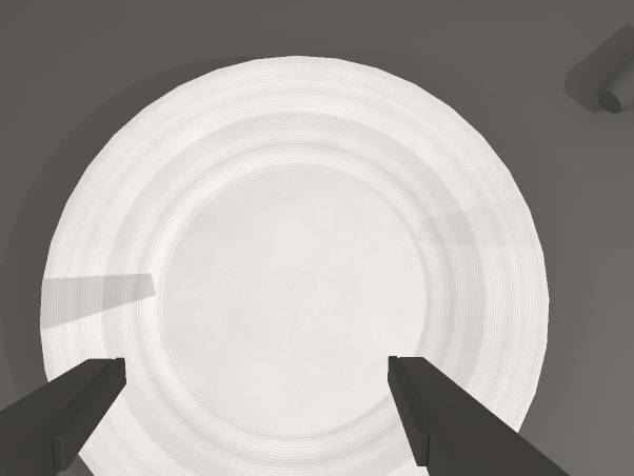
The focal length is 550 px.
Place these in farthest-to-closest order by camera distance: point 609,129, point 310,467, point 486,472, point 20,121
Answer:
point 20,121 → point 609,129 → point 310,467 → point 486,472

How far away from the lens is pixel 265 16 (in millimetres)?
248

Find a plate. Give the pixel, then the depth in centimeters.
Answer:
(291,280), 21.9 centimeters

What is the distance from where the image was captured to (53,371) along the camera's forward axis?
0.202 meters

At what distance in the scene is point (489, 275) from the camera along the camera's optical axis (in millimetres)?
201

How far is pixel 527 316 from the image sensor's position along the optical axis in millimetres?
191

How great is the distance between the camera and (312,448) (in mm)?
204

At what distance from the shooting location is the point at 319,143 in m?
0.225

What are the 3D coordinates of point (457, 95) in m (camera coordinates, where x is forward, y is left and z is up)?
(0.232, -0.059, 0.060)

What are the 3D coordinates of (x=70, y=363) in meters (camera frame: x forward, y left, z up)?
(0.205, 0.091, -0.046)

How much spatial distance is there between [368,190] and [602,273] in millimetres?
96

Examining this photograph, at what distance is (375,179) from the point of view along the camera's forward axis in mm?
222

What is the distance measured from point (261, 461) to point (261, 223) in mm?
91

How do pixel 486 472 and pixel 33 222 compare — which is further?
pixel 33 222

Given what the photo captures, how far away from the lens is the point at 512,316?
0.636 ft

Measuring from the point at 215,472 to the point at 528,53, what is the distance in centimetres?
20.8

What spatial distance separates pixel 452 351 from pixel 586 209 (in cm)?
7.9
